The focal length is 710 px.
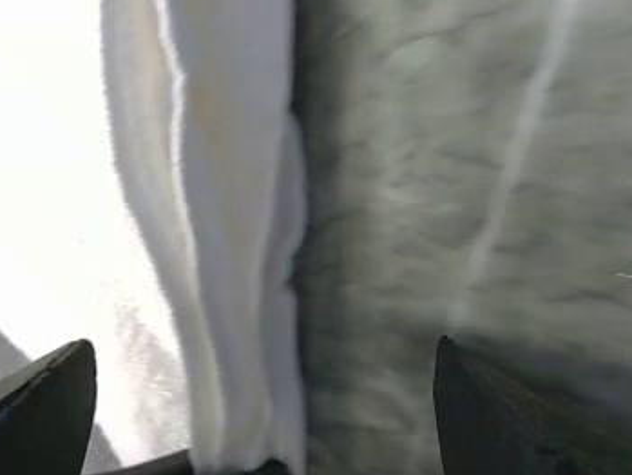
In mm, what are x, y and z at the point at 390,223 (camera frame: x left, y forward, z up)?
(-16, 156, 3)

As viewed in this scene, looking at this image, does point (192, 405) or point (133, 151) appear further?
point (192, 405)

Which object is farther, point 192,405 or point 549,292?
point 192,405

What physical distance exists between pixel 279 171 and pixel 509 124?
60 mm

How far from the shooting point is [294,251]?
7.13 inches

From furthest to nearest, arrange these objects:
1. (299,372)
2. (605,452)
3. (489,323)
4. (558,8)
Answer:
(299,372)
(489,323)
(558,8)
(605,452)

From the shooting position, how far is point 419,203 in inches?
5.80

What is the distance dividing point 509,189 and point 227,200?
0.205 feet

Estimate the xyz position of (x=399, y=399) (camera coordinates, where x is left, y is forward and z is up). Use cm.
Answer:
(-2.0, 16.7, -3.8)

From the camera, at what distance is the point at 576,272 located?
0.399 feet

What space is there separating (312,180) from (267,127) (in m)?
0.020

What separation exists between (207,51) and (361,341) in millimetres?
77

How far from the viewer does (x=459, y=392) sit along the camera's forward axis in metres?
0.127

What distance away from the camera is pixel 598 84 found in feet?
0.364

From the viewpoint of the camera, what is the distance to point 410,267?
0.504 feet

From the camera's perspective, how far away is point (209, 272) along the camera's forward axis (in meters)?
0.161

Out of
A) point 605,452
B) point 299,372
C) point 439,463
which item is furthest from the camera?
point 299,372

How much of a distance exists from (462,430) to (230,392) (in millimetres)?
68

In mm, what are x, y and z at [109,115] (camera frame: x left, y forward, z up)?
(45, 153, 26)

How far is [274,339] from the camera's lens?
0.183m

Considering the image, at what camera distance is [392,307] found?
16.2 centimetres

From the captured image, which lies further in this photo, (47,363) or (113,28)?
(113,28)

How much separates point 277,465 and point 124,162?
0.308ft
